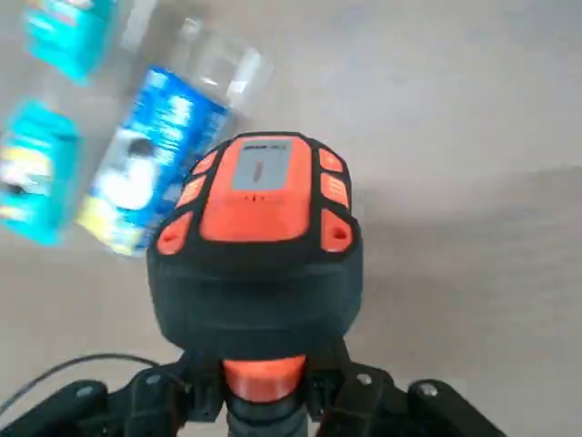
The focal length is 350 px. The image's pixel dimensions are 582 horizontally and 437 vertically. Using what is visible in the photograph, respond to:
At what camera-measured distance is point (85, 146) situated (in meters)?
0.35

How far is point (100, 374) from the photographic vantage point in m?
0.50

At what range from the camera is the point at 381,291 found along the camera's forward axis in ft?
1.30

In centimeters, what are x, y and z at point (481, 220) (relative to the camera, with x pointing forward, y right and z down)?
(36.2, 19.4, -0.1)

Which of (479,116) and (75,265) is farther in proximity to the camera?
(75,265)

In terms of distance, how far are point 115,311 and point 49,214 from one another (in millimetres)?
199

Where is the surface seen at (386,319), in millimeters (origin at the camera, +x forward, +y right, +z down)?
(402, 105, 111)

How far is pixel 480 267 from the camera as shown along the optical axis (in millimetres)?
371

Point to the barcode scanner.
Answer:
(256, 256)

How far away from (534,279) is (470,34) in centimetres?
25.5

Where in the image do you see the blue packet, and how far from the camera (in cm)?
(146,173), 33.3 cm

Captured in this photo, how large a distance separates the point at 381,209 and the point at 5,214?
367 mm

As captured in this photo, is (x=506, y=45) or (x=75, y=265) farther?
(x=75, y=265)

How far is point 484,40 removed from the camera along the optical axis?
1.092ft

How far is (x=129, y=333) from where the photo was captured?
1.561ft

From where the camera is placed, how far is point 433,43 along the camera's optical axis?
0.34 m

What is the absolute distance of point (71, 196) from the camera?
0.34 meters

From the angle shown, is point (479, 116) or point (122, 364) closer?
point (479, 116)

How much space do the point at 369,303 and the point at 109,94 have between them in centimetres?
35.3
